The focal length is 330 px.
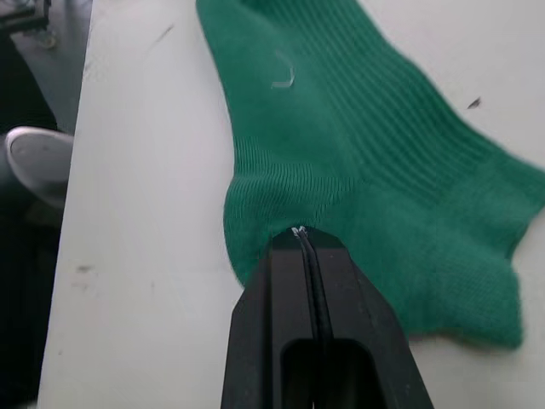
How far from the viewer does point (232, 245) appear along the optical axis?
4.13 inches

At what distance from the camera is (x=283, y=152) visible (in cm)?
11.5

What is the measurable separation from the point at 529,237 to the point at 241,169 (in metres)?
0.090

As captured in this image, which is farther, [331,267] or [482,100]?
[482,100]

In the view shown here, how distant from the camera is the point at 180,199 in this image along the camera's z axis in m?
0.116

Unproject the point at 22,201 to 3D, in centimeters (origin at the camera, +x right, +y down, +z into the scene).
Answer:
(-19.9, -0.1, 26.2)

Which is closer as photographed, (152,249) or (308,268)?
(308,268)

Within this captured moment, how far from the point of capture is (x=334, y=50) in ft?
0.468

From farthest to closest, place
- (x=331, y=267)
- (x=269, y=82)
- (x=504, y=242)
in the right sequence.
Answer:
(x=269, y=82) > (x=504, y=242) > (x=331, y=267)

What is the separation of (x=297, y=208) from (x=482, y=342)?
0.061 metres

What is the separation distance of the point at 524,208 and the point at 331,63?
0.088m

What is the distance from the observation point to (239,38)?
0.146 metres

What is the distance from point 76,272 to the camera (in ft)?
0.374

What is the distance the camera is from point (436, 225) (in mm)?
99

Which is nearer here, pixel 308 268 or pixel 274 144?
pixel 308 268

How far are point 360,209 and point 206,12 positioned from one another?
13.2 centimetres

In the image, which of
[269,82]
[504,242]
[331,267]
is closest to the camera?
[331,267]

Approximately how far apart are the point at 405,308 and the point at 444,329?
0.43 inches

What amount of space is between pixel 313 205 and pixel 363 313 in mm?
47

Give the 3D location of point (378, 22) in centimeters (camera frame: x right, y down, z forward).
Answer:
(4.9, -8.3, 15.3)

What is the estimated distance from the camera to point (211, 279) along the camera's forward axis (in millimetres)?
103

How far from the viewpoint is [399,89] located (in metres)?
0.123

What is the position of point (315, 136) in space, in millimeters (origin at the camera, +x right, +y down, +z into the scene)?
(15, -23, 118)
